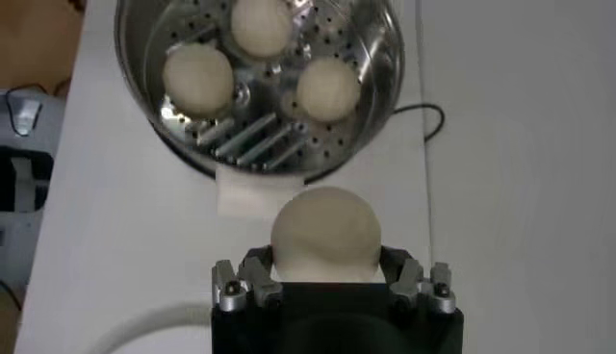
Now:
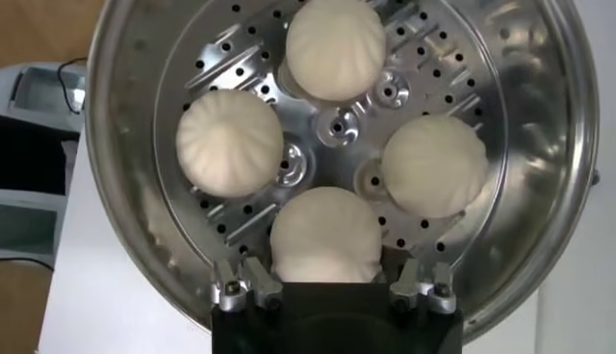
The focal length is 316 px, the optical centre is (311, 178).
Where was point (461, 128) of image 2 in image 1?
[339, 62]
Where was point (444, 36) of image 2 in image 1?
[329, 21]
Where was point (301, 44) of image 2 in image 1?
[241, 18]
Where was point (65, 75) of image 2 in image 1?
[13, 99]
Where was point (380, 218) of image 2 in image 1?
[300, 126]
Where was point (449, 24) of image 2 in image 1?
[332, 14]
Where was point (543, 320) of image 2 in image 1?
[432, 227]
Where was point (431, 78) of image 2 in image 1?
[324, 44]
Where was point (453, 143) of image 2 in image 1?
[334, 69]
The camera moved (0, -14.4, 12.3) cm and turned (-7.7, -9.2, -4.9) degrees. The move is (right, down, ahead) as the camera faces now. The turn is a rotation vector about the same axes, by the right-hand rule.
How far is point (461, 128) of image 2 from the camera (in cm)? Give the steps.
Same point in image 1: (339, 62)
Lens distortion: small
Without the rotation = (339, 62) rotated by (7.7, 9.2, 4.9) degrees = (408, 12)
Parallax in y = 12 - 128 = -116 px
Pixels from centre = 12 - 178 = -166 px
Depth = (focal length · move down - pixels from centre · move ahead) / parallax = (316 · (-14.4) - (-166) · 12.3) / (-116) = (-4550.4 - (-2041.8)) / (-116) = -2508.6 / (-116) = 21.6 cm
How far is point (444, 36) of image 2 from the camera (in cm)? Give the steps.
Same point in image 1: (329, 21)
Lens distortion: small
Without the rotation = (329, 21) rotated by (7.7, 9.2, 4.9) degrees = (402, -37)
Parallax in y = -37 - 36 = -73 px
Pixels from centre = -37 - 178 = -215 px
Depth = (focal length · move down - pixels from centre · move ahead) / parallax = (316 · (-14.4) - (-215) · 12.3) / (-73) = (-4550.4 - (-2644.5)) / (-73) = -1905.9 / (-73) = 26.1 cm
